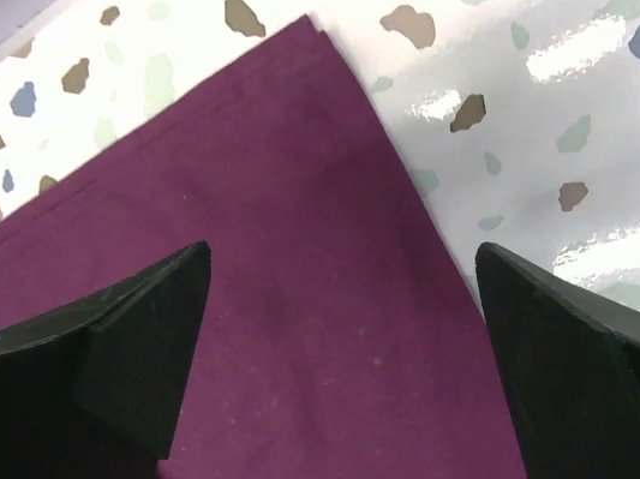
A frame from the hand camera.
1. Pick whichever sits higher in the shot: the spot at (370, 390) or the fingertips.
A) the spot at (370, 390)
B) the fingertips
B) the fingertips
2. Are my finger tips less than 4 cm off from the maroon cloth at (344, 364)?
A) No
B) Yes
A) No
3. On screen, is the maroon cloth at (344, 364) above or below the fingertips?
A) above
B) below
B) below
